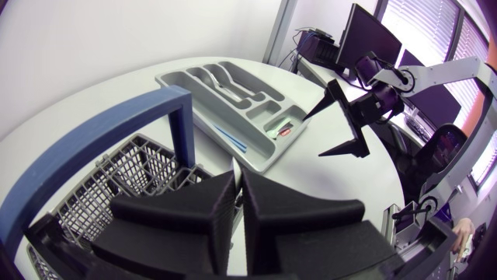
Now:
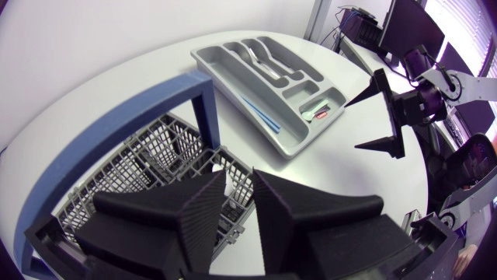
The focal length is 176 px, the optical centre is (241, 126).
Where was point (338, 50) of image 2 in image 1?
[296, 71]
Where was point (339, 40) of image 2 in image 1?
[297, 61]
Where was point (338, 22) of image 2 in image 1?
[295, 44]
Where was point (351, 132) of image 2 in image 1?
[316, 145]
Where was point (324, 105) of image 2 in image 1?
[287, 123]
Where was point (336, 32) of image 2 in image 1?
[293, 54]
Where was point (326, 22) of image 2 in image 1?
[284, 45]
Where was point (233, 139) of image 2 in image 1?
[202, 161]
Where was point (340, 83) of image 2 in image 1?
[300, 101]
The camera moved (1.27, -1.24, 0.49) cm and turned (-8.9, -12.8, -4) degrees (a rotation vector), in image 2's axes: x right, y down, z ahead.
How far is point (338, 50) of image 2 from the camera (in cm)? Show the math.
Same point in image 1: (296, 71)
Lens distortion: too large to triangulate
Depth by eye ≈ 116.8 cm
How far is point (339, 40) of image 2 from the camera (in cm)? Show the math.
Same point in image 1: (297, 61)
Lens distortion: too large to triangulate
Depth by eye ≈ 104.7 cm
